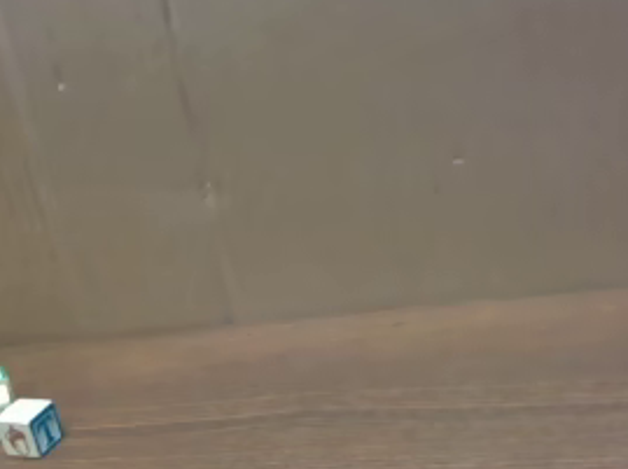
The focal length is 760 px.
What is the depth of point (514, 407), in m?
0.454
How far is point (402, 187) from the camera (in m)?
0.575
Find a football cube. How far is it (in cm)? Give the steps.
Position in the image: (31, 425)
Opposite edges: (1, 428), (61, 428)
Size in pixels = 61 - 1 = 60 px
True size: about 4.1 cm
Depth = focal length * true size / size in pixels = 760 * 4.1 / 60 = 51.9 cm
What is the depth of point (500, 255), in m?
0.581
